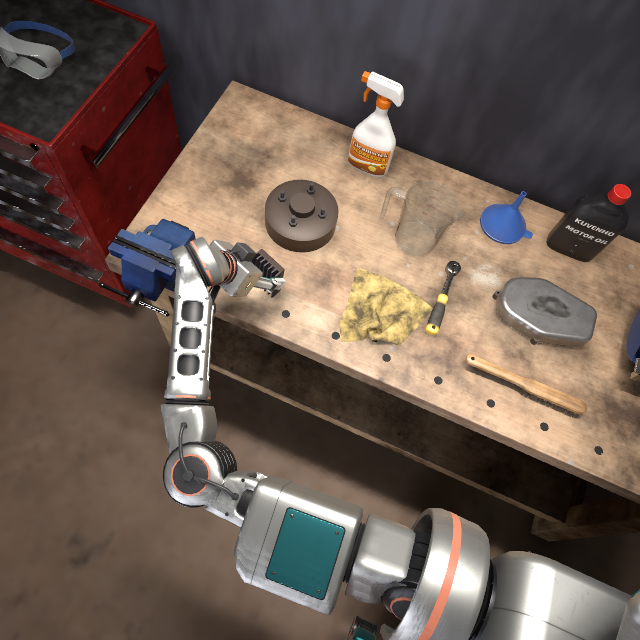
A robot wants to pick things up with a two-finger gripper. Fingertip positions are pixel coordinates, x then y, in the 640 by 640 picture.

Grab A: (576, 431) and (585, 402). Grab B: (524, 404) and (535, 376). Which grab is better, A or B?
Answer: B

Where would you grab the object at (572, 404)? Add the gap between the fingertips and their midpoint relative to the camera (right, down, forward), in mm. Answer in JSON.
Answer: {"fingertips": [[521, 373], [523, 404]], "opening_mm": 70, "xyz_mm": [434, 148, 1196]}

